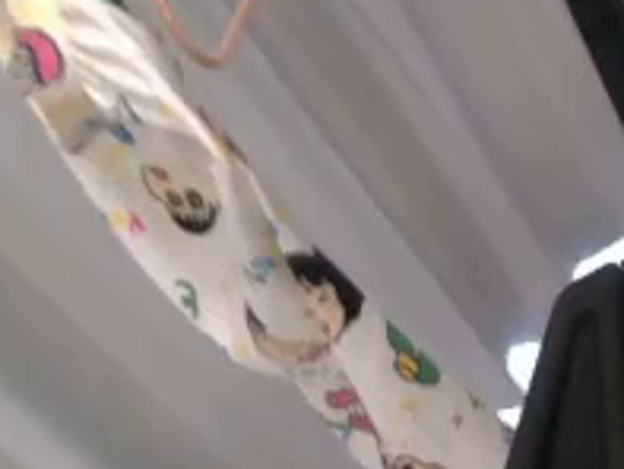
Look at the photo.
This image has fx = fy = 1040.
Depth check: is the point at (x=156, y=112) in front of the point at (x=502, y=280) from the camera's point of view? -> Yes
If you measured straight from the point at (x=397, y=255) to the point at (x=502, y=280) with a ruler, what would you get, in meters? -> Approximately 0.18m
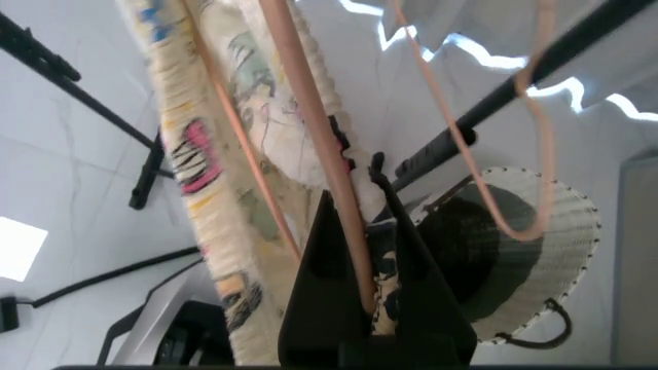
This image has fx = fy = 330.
Depth check: is the point at (x=191, y=326) in front of the point at (x=484, y=159) from the camera's point of view? -> Yes
If you measured straight from the point at (x=191, y=326) to the point at (x=40, y=25) with a ruler, what would you get, in meters? -> Approximately 1.16m
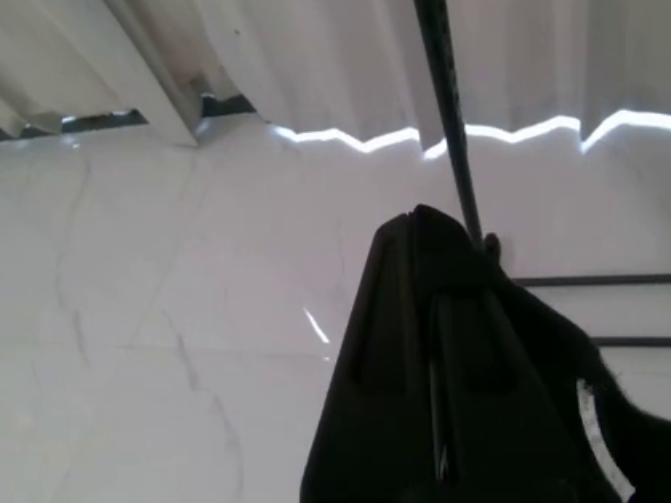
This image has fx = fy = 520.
Depth check: is the point at (x=216, y=338) in front of the point at (x=311, y=114) from the camera's point of view? -> Yes
If you measured straight from the point at (x=216, y=338) to the point at (x=7, y=229) with a ruler, what would you get, in meters? -> Approximately 1.00m
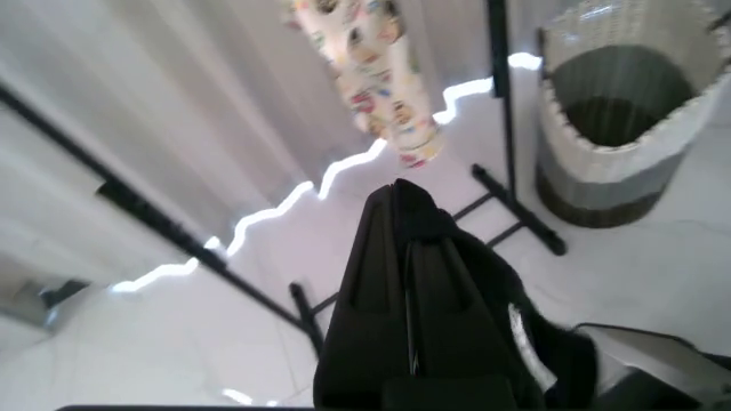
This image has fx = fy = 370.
Depth check: is the point at (x=257, y=314) in front of the point at (x=21, y=265) from the camera's point of view? -> Yes
If you measured straight from the point at (x=692, y=174) to the point at (x=505, y=80) with a ruler, what would you get, in meters? -> Approximately 0.68m
